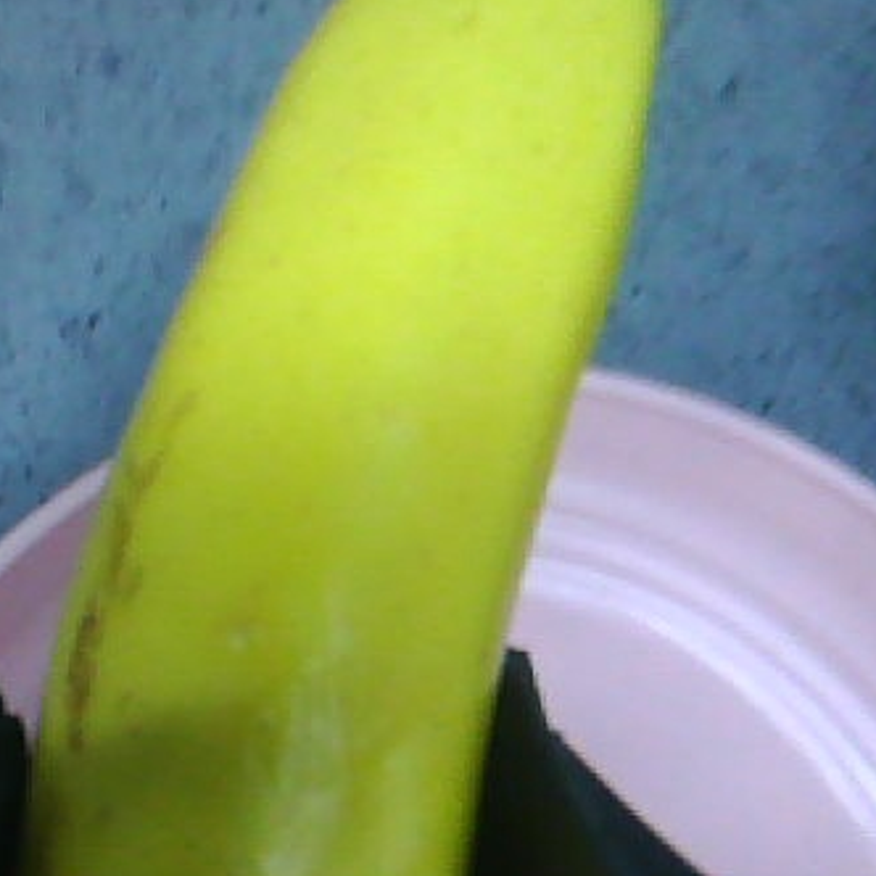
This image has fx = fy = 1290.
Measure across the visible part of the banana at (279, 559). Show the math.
Physical span ≈ 3.6 cm
Edge pixels: (95, 523), (509, 605)
Span in pixels = √((509 − 95)² + (605 − 523)²) = 422 px
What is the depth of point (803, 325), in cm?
23.2
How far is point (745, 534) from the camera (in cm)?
19.7
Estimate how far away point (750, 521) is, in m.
0.197
